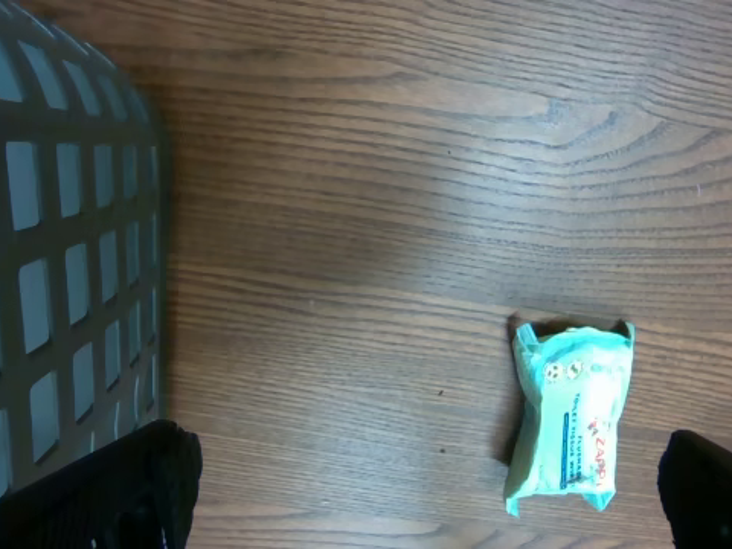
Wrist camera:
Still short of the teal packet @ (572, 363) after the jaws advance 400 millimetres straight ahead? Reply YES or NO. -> NO.
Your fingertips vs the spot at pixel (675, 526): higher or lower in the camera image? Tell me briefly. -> The fingertips are higher in the camera image.
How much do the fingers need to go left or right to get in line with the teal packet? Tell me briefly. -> Should be 86 millimetres right.
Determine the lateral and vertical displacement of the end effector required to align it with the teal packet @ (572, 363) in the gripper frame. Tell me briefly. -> Move the gripper 86 millimetres right and 99 millimetres down.
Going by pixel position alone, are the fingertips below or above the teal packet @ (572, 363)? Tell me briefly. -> The fingertips appear below the teal packet @ (572, 363) in the picture.
